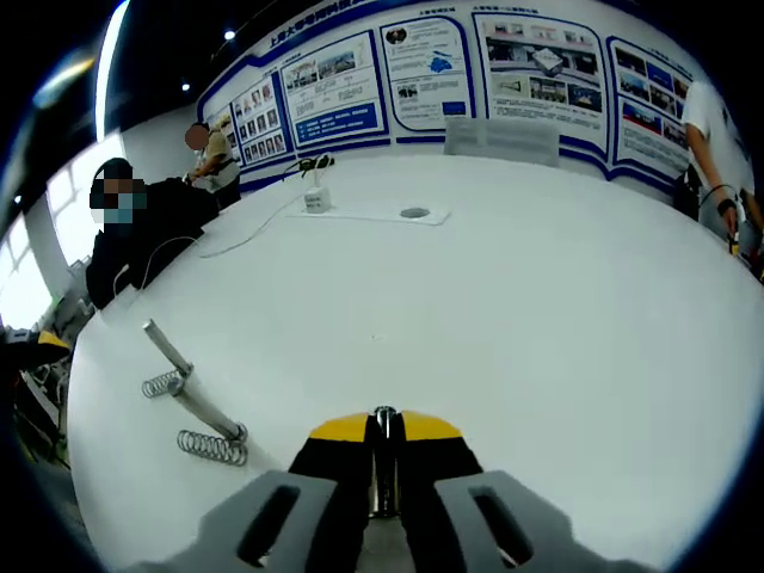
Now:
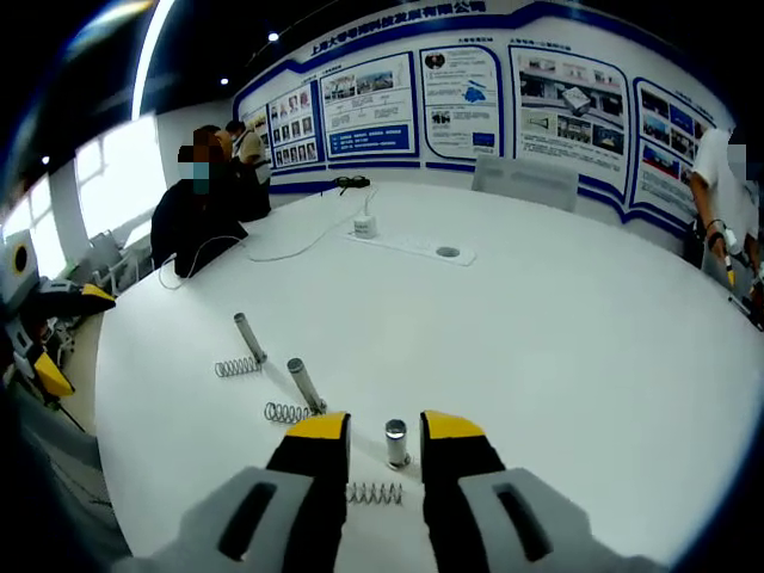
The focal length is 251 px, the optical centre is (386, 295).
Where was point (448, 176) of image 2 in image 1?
[420, 148]
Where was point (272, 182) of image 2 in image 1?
[242, 179]
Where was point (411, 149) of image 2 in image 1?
[379, 127]
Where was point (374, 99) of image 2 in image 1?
[337, 82]
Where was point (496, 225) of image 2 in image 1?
[472, 182]
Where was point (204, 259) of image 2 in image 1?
[159, 266]
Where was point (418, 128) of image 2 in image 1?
[385, 104]
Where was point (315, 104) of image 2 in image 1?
[278, 95]
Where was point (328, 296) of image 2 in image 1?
[267, 284]
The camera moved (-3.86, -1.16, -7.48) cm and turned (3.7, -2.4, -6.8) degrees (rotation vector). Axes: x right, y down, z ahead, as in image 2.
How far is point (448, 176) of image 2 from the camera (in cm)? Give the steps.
In image 1: (420, 148)
Lens distortion: too large to triangulate
Estimated depth: about 200.3 cm
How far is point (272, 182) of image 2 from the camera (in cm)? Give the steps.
In image 1: (242, 179)
Lens distortion: too large to triangulate
Estimated depth: about 348.0 cm
